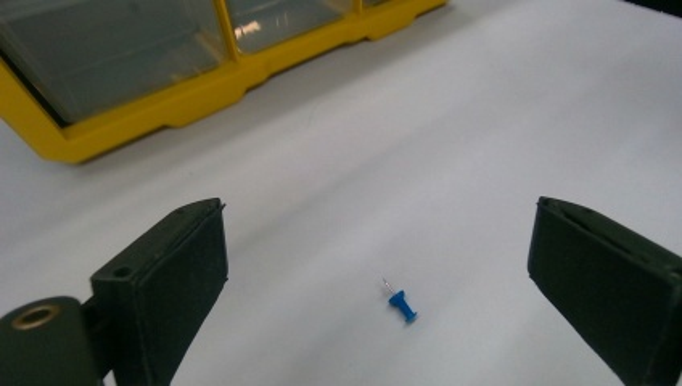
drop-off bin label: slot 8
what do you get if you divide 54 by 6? 54 divided by 6 is 9.
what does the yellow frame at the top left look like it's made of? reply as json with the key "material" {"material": "plastic"}
Judge whether pixel (32, 71) lies more than 10 cm away from the camera. yes
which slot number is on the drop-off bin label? the drop-off bin label says slot 8.
Along the viewing direction, how far away is pixel (620, 110)? Roughly is fine. 26 cm
Depth check: is the small blue pushpin at pixel (399, 303) in front of pixel (645, 129) from the camera's point of view? yes
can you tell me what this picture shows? a blue pushpin lies on a white surface between two dark gripper fingers, with part of a yellow-framed case with clear panels behind it.
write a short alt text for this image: a blue pushpin on a white surface between the fingers of a gripper.
need distance the small blue pushpin at pixel (399, 303) to pixel (645, 129)
Roughly is fine. 22 cm
